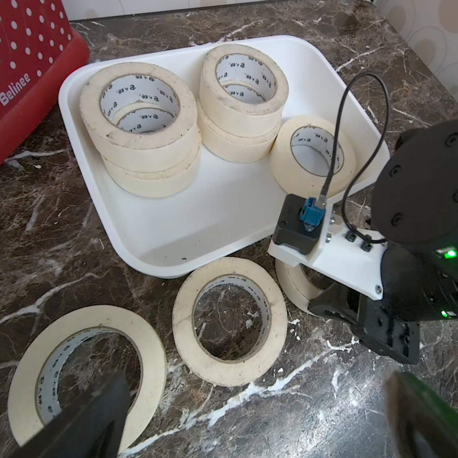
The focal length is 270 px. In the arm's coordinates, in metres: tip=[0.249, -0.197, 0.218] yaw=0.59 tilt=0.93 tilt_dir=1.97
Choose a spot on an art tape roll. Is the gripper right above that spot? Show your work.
Art tape roll: pixel (239, 272)
Where the gripper would land: (210, 373)
Offset right in the image ≈ 0.025 m
Offset up in the image ≈ 0.089 m
Image right, in the arm's axes = (cos(yaw), sin(yaw)) = (cos(0.59), sin(0.59)) = (0.831, 0.556)
Image up, in the arm's axes = (-sin(yaw), cos(yaw)) = (-0.556, 0.831)
Move = offset right × image right + offset up × image up = 0.025 × (0.831, 0.556) + 0.089 × (-0.556, 0.831) = (-0.029, 0.088) m
Target = tip + move = (0.249, -0.197) + (-0.029, 0.088) = (0.220, -0.109) m
Length of the move = √((-0.029)² + 0.088²) = 0.093 m
Lined up (within 0.02 m)? 0.093 ≥ 0.02, so no
